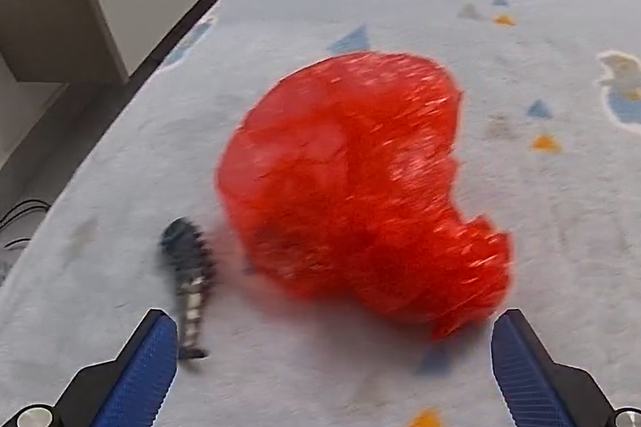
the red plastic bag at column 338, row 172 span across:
0.100 metres
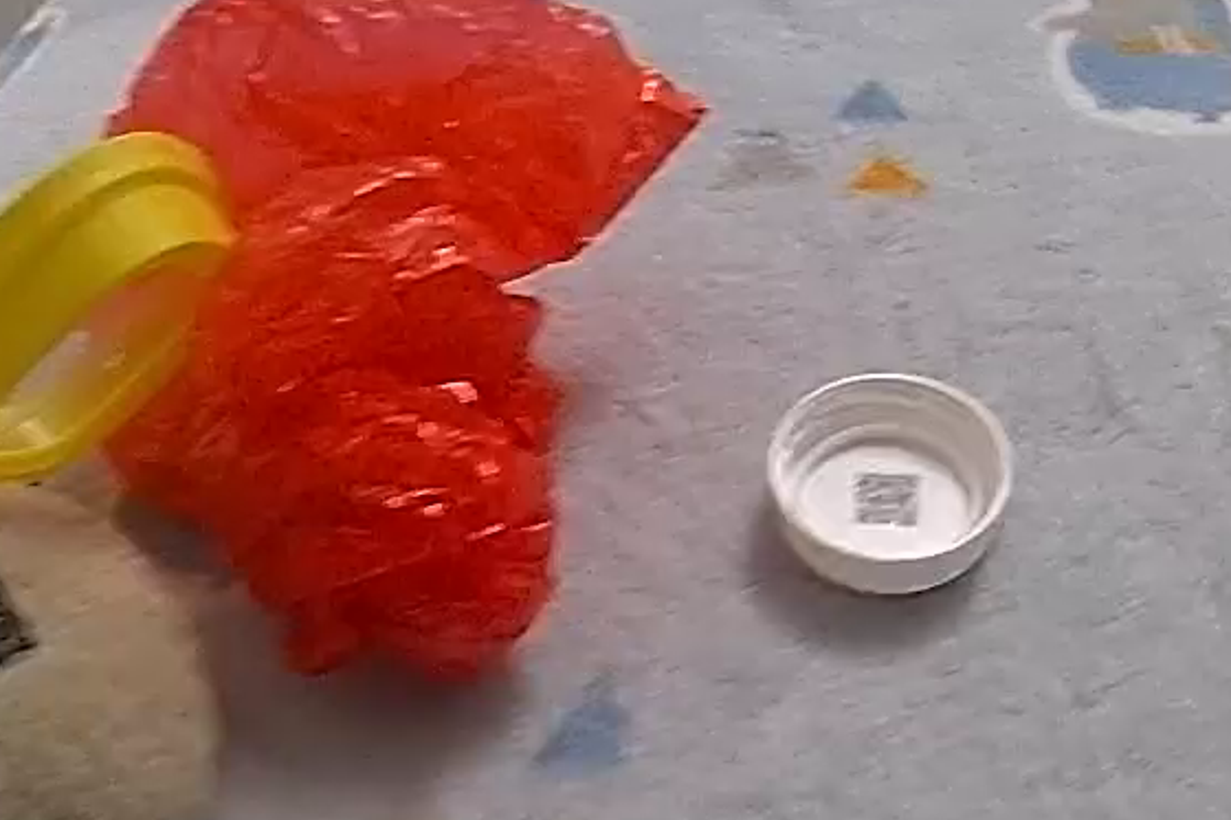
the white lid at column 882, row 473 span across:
0.042 metres
